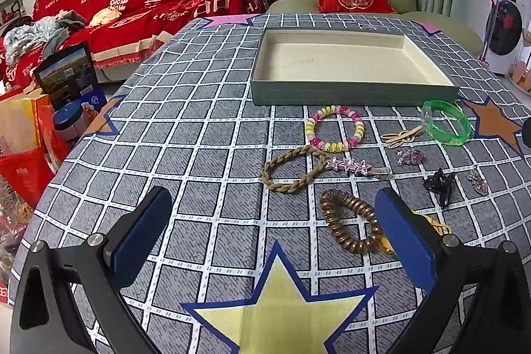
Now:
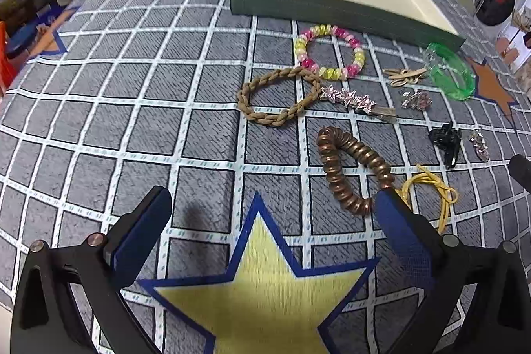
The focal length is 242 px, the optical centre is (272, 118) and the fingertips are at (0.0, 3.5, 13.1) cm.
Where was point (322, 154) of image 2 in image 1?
[323, 209]
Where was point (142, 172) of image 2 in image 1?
[189, 228]
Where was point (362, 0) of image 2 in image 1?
[363, 78]
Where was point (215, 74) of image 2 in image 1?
[243, 156]
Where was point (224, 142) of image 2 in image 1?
[252, 206]
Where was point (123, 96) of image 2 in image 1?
[172, 173]
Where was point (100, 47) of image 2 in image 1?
[149, 133]
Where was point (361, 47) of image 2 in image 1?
[361, 120]
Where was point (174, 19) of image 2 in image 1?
[208, 111]
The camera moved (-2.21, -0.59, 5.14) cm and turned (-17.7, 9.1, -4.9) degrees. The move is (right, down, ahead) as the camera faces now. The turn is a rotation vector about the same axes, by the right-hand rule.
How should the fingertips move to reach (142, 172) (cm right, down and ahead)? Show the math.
In image 1: (189, 228)
Lens distortion: too large to triangulate
Depth ≈ 13.7 cm
Right of the camera ≈ -8.3 cm
Down from the camera ≈ 3.5 cm
Offset = (right, down, depth) − fingertips = (-8.3, 3.5, 13.7) − (0.0, 3.5, 13.1) = (-8.3, 0.0, 0.6) cm
Is that point where the fingertips would close? no
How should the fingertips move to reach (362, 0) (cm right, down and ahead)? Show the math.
In image 1: (363, 78)
Lens distortion: too large to triangulate
Depth ≈ 25.9 cm
Right of the camera ≈ 11.2 cm
Down from the camera ≈ -14.5 cm
Offset = (right, down, depth) − fingertips = (11.2, -14.5, 25.9) − (0.0, 3.5, 13.1) = (11.2, -18.0, 12.8) cm
Is that point where the fingertips would close? no
